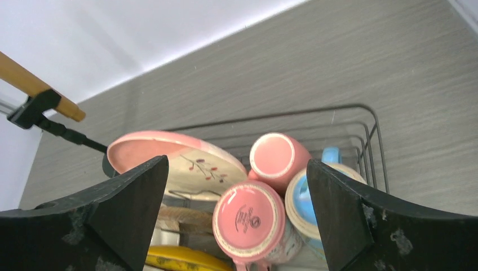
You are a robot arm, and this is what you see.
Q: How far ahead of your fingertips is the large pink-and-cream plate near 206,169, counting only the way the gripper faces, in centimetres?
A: Approx. 10.3 cm.
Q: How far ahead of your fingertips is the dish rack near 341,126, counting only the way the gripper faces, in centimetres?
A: Approx. 19.0 cm.
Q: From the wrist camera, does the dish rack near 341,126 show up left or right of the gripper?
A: Right, no doubt.
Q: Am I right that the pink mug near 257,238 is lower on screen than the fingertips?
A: Yes.
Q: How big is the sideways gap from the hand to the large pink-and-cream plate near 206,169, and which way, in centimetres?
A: Looks like 4.6 cm left.
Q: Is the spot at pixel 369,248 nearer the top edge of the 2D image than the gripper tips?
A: No.
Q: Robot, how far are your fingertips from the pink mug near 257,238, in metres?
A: Something like 0.137 m.
